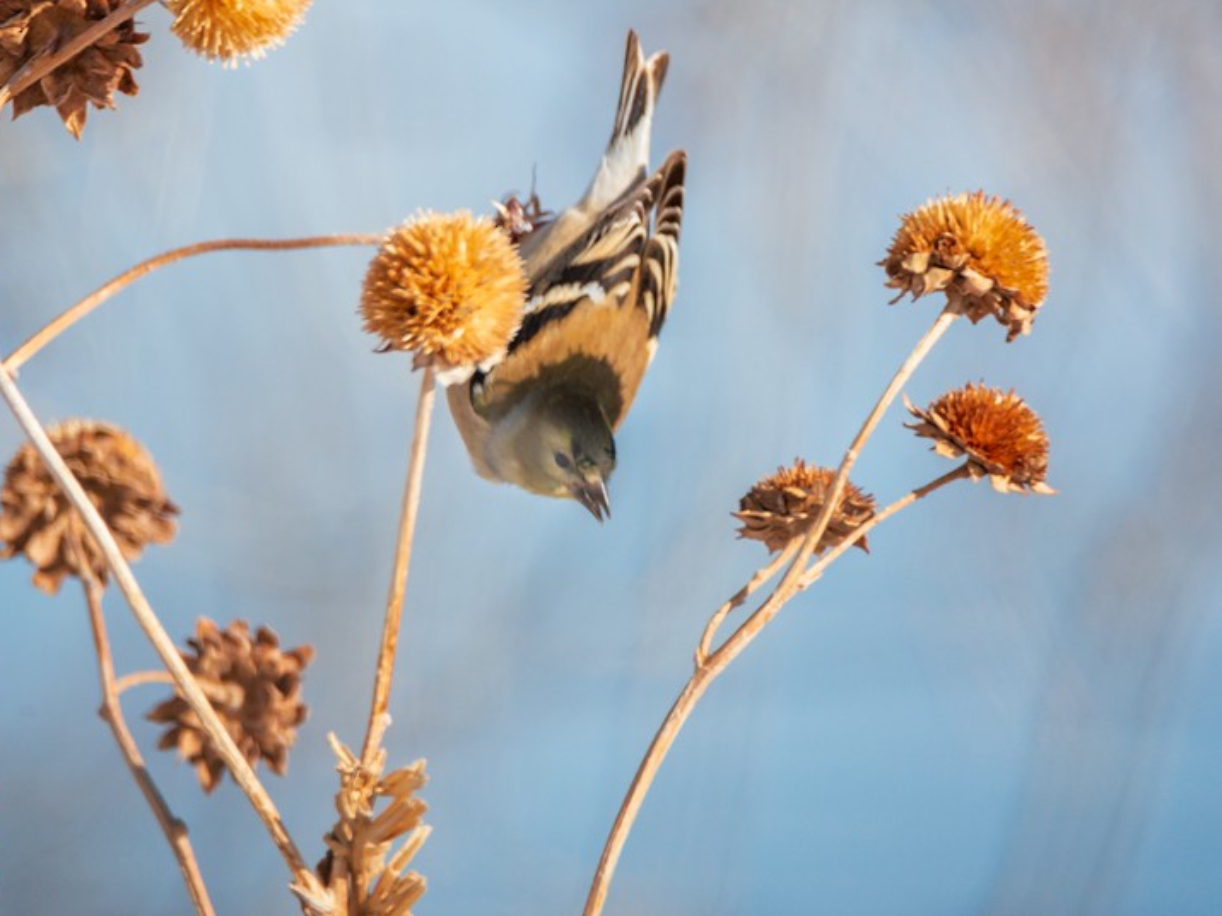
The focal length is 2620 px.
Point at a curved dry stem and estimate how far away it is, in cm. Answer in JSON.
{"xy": [727, 655], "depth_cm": 55.9}
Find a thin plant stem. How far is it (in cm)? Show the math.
Location: (402, 563)
Opposite edges: (370, 751), (431, 366)
Size in the image = √((431 - 370)² + (751 - 366)²) = 390 px
True size ≈ 8.3 cm
Distance from the camera = focal length · true size / size in the image = 2620 · 8.3 / 390 = 55.8 cm
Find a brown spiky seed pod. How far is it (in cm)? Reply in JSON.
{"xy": [105, 487], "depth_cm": 65.1}
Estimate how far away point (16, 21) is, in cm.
61.4
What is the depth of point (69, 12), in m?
0.611
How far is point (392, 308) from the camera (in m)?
0.588
